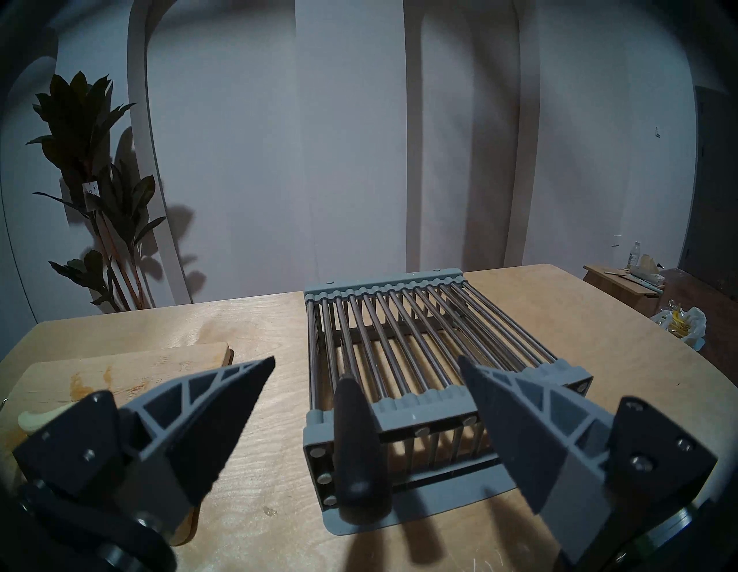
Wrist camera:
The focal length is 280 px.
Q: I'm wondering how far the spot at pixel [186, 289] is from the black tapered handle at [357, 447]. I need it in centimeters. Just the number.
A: 180.0
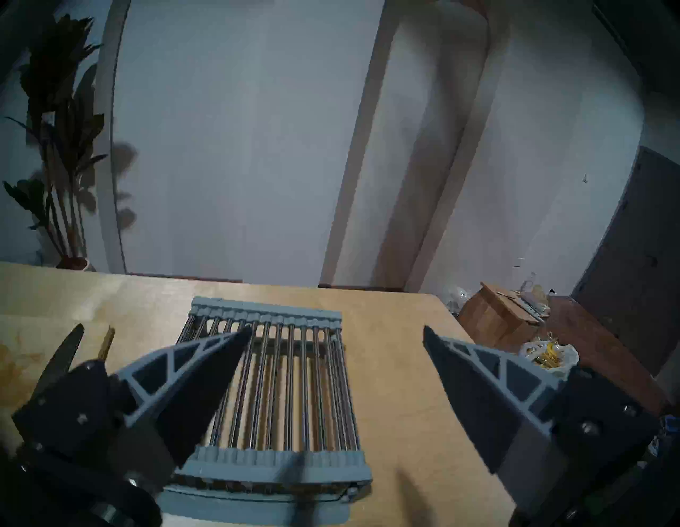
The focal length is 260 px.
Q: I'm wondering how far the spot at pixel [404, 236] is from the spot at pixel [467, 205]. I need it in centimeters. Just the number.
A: 48.1
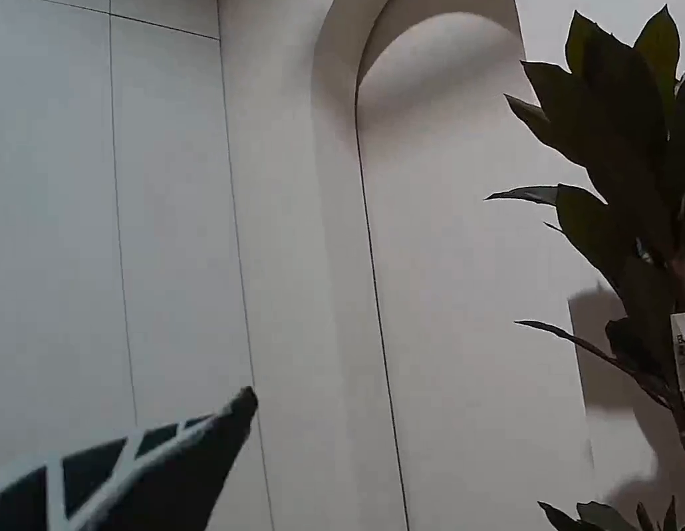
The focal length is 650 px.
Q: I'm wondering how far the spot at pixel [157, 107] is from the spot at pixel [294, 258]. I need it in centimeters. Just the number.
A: 69.4
